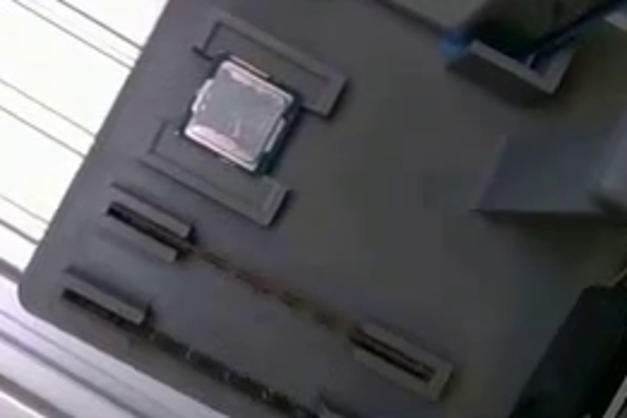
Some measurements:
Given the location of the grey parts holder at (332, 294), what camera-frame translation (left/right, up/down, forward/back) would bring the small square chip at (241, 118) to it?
Right: 3.6 centimetres; down: 6.6 centimetres; forward: 1.1 centimetres
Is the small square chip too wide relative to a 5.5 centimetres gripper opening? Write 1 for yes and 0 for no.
0
